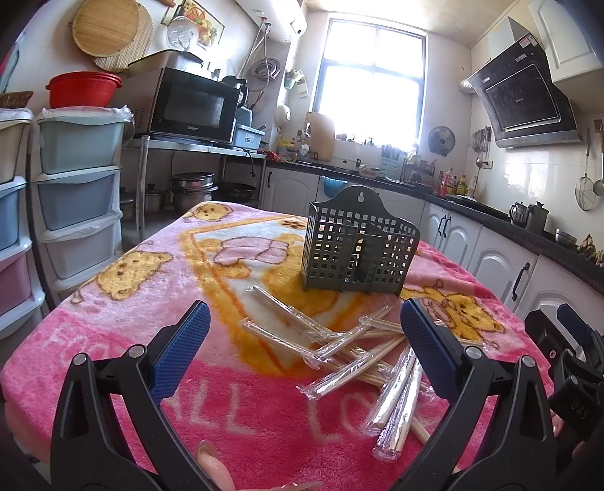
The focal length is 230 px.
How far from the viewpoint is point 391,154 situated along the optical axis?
79.44 inches

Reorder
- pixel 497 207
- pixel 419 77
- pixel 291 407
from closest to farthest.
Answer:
pixel 291 407 < pixel 497 207 < pixel 419 77

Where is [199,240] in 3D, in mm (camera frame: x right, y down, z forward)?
(-211, -1, 452)

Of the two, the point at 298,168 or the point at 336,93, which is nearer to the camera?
the point at 298,168

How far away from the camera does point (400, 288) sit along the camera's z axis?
36.7 cm

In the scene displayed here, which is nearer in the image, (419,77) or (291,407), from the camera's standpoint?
(291,407)

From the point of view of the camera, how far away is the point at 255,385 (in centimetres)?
17.2

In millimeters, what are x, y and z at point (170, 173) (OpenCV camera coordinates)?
(-792, -408, 1206)

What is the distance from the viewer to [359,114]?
2.074 metres

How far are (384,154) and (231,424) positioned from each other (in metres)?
2.295

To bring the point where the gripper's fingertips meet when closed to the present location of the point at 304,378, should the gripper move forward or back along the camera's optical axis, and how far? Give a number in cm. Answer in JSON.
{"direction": "forward", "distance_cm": 6.0}

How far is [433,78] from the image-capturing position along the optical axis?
169.7cm

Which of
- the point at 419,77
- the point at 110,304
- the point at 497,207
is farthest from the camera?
the point at 419,77

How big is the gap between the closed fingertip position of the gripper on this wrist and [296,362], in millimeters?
115

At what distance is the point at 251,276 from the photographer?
1.170 feet

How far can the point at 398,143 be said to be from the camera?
6.745 ft

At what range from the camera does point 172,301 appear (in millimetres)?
255

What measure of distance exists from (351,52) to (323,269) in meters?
2.682

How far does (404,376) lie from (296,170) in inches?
65.40

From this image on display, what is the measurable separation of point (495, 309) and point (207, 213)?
2.599 ft

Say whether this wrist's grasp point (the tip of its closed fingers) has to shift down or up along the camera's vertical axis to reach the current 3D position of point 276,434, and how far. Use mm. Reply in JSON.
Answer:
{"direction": "down", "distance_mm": 110}

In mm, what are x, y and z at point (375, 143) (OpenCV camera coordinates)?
(714, -946, 2049)

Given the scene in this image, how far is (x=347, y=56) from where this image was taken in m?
1.922

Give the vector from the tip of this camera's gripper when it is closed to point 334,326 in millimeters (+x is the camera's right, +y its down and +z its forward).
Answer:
(41, 71, 142)

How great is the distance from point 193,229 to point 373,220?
40.1cm

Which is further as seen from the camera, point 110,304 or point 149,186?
point 149,186

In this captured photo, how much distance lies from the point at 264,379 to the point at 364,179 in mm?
1619
